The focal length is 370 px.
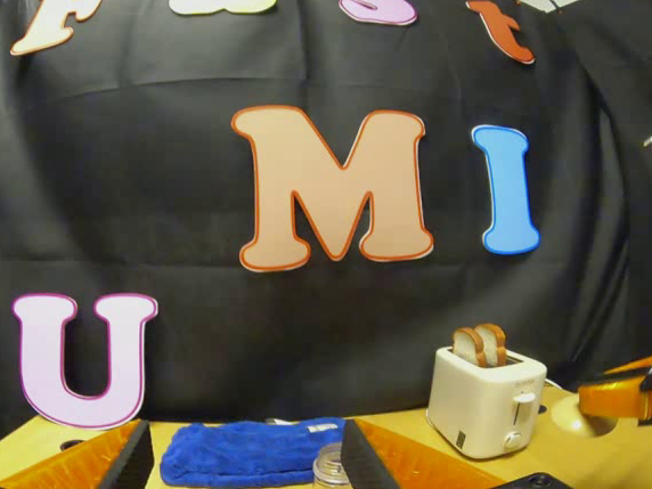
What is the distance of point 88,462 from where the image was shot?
0.082 meters

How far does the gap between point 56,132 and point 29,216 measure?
0.195 meters

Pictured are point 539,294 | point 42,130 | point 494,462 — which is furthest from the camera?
point 539,294

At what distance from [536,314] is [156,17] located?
3.561 feet

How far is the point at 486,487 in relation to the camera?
82mm

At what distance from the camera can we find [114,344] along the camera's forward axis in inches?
19.98

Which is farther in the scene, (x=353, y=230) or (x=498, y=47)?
(x=498, y=47)

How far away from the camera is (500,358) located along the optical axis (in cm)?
50.0

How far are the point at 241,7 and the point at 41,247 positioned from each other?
2.407ft

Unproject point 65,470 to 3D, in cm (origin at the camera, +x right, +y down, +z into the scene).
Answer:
(-7.9, 8.3, 7.2)

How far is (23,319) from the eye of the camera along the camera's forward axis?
471 millimetres

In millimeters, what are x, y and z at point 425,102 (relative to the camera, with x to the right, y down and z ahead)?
(219, -331, 687)

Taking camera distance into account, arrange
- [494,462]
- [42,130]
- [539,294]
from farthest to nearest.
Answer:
[539,294] > [42,130] > [494,462]

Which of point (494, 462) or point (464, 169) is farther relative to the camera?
point (464, 169)

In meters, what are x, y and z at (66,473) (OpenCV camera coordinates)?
(-0.077, 0.083, 0.071)

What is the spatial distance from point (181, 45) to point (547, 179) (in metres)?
0.861

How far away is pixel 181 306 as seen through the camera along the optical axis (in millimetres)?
559

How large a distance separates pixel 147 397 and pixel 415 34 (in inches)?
41.54

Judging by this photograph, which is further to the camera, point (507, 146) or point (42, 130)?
point (507, 146)

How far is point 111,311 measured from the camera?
0.525 metres

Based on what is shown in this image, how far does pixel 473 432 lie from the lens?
16.88 inches

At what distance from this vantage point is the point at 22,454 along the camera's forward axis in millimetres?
314

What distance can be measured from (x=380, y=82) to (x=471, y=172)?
27.2 centimetres
